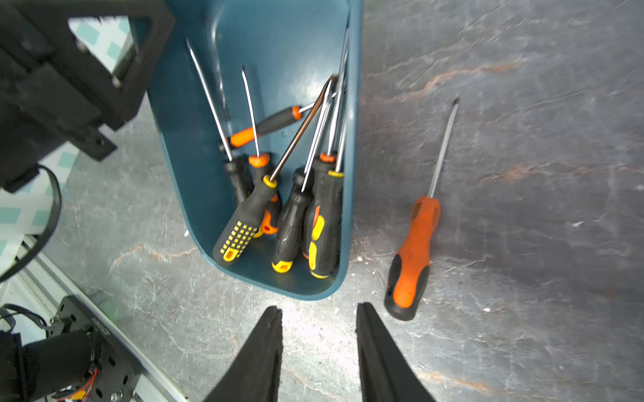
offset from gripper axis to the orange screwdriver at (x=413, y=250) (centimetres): 8.0 right / 3.7 down
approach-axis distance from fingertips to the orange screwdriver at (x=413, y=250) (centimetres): 8.9
